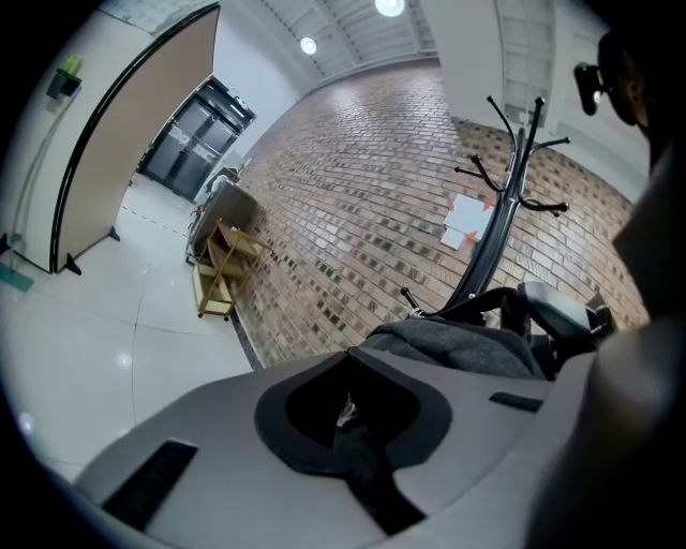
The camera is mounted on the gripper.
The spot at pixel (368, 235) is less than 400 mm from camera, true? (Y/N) N
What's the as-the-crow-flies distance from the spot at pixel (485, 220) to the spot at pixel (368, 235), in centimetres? The direct distance between the spot at pixel (485, 220) and the spot at pixel (368, 235) works out to 62.0 cm.
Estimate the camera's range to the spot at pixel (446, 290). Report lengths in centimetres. Measured from the camera, the spot at pixel (446, 290) is 64.0 cm away.
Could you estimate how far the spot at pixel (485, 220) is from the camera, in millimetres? Seen from the camera, the spot at pixel (485, 220) lies at a depth of 620 mm.
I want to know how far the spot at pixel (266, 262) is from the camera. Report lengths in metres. Along the camera's viewing axis, the spot at pixel (266, 262) is 1.293 m out.
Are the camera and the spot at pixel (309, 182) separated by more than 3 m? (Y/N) N
